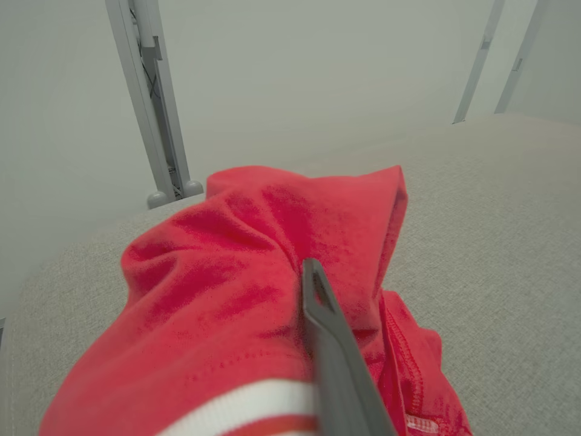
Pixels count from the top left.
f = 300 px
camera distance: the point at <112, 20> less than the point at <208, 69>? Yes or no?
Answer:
yes
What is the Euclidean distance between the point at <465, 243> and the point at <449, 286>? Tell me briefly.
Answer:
The distance from the point at <465, 243> to the point at <449, 286> is 2.4 in.
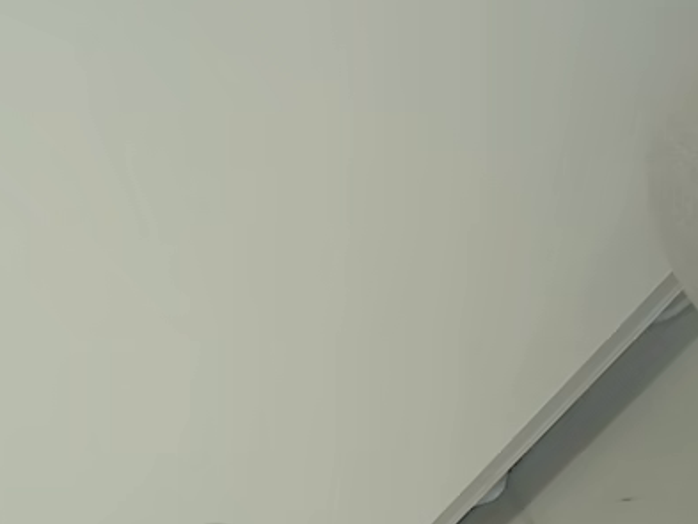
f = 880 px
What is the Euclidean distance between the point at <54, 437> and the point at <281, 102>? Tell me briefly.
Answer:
The distance from the point at <54, 437> to the point at <281, 102> is 12.9 in.
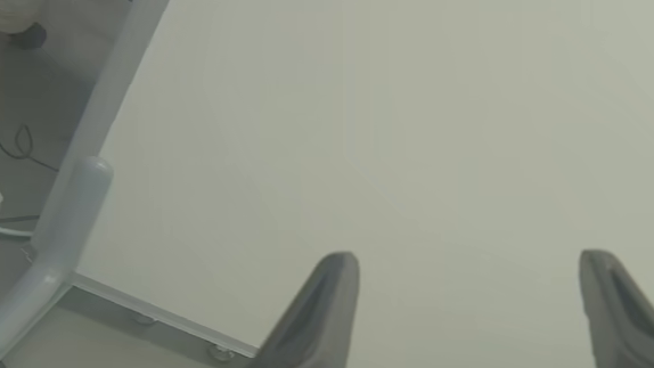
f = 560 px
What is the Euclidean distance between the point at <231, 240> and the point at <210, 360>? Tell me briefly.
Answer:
The distance from the point at <231, 240> to the point at <210, 360> is 9.3 in.
